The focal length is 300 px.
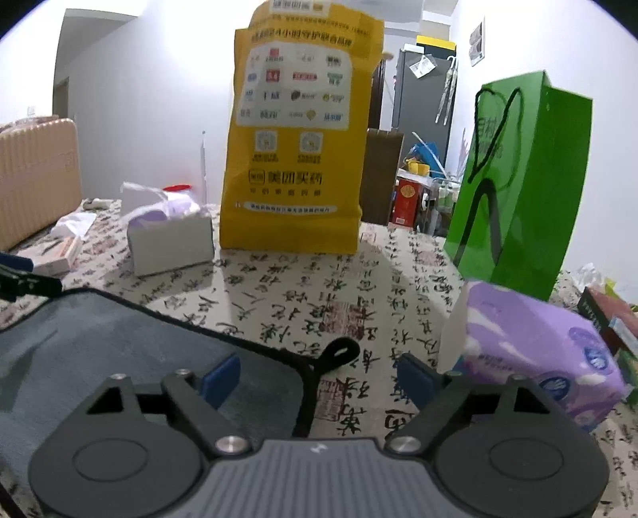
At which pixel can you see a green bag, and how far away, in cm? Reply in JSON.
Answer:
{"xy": [522, 183], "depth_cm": 22.5}

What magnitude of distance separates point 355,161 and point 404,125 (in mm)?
2596

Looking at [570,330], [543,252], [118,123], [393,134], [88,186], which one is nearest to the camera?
[570,330]

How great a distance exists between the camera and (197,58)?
1953mm

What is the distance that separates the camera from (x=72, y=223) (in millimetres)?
391

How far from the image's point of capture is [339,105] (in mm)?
261

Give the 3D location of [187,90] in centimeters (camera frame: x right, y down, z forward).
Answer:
(-125.7, -185.9, 212.5)

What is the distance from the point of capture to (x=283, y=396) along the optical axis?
168 millimetres

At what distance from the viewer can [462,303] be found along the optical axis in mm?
192

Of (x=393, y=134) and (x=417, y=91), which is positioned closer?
(x=393, y=134)

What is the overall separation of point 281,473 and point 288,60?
30.9cm

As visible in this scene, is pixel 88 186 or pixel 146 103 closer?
pixel 146 103

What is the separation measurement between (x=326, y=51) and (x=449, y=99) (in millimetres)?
2687

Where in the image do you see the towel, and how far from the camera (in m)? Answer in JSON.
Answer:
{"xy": [119, 351], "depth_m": 0.178}

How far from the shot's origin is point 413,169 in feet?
6.836

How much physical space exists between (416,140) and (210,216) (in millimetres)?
2581

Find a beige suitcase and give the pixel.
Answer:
(36, 179)

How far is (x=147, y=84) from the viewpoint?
2.109 meters

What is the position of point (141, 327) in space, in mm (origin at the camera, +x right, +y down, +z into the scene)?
(-145, 32, 208)

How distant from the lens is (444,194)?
160.4cm

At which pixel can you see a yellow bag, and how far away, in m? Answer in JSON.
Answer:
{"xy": [299, 139], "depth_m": 0.275}
